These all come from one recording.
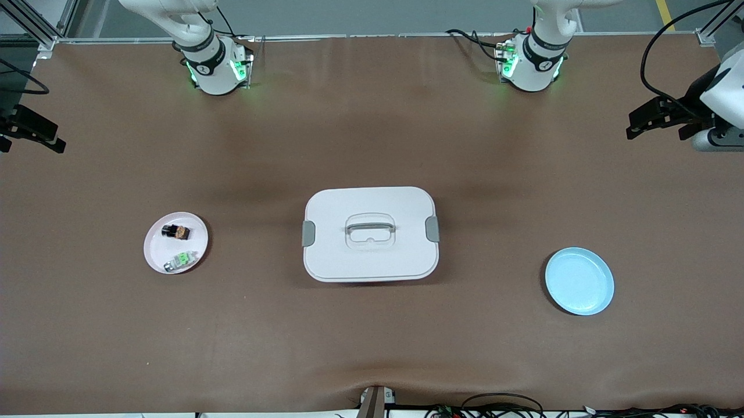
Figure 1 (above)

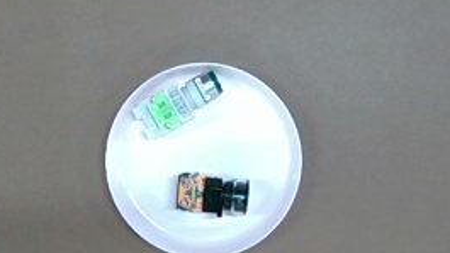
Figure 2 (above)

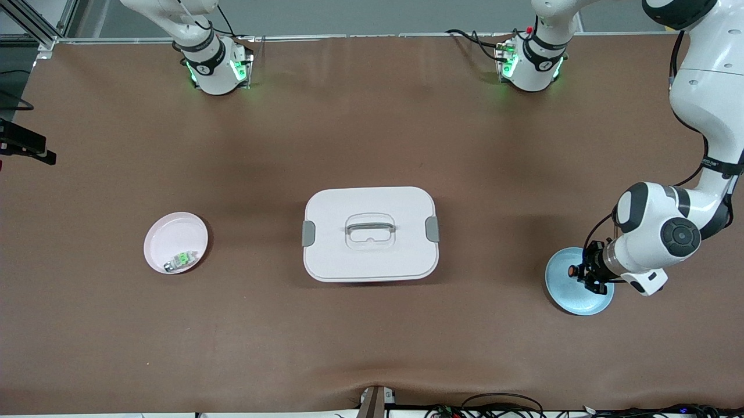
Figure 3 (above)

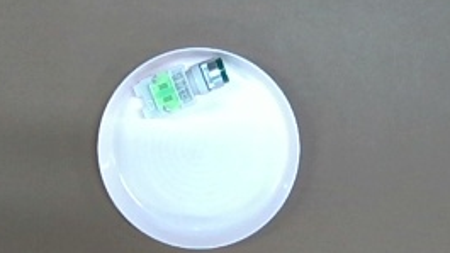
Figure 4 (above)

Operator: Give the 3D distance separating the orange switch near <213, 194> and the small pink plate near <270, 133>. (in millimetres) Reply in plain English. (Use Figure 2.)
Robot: Approximately 81 millimetres.
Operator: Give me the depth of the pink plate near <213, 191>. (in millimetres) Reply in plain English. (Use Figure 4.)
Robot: About 623 millimetres.
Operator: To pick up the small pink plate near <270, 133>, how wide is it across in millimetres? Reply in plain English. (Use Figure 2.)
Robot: That'd be about 184 millimetres.
